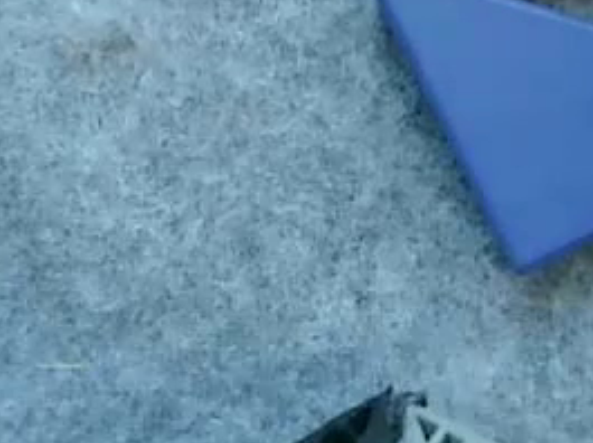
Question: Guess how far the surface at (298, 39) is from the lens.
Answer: I'd say 0.144 meters.

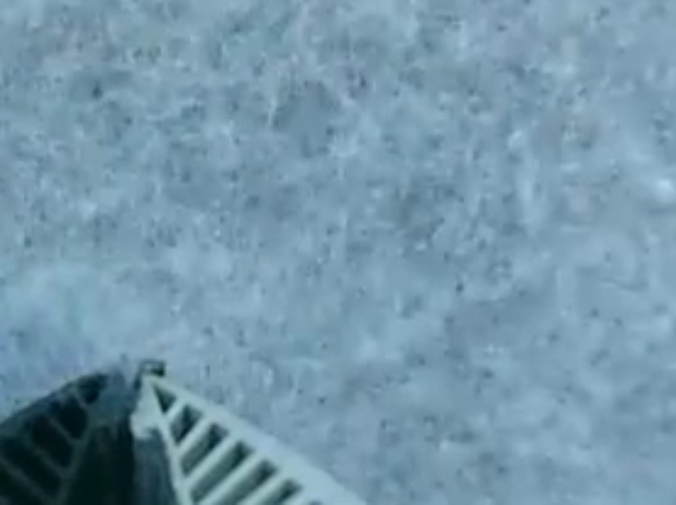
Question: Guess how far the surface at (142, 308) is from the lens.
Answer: I'd say 0.135 meters.

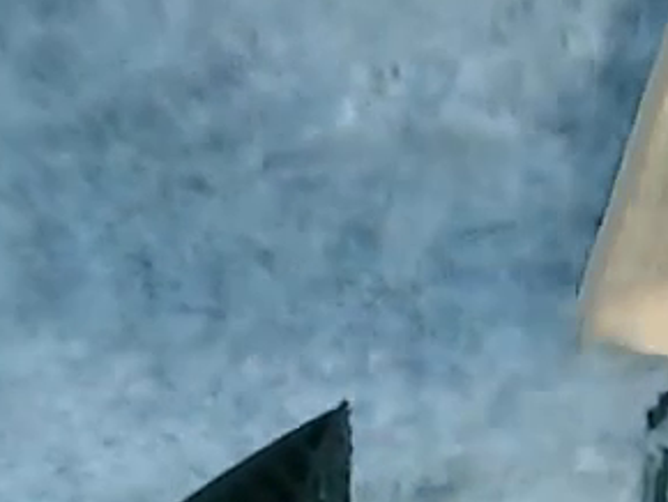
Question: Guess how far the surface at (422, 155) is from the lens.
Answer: I'd say 0.129 meters.

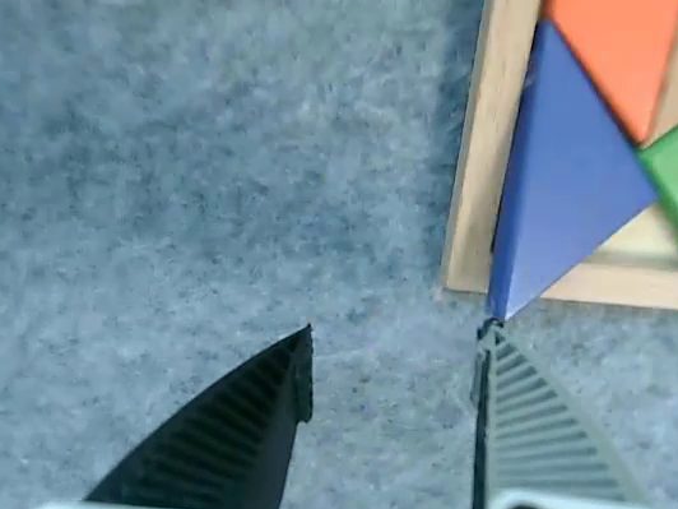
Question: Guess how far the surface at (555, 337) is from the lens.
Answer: I'd say 0.154 meters.

